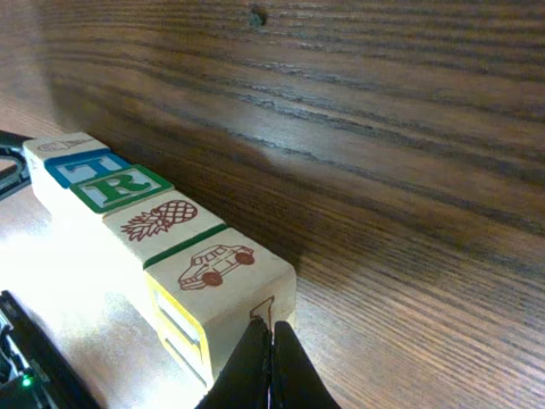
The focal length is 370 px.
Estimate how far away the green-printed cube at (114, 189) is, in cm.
14.1
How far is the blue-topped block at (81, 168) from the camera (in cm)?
14.2
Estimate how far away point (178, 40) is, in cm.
12.4
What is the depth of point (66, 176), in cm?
14.3
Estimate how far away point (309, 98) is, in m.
0.10
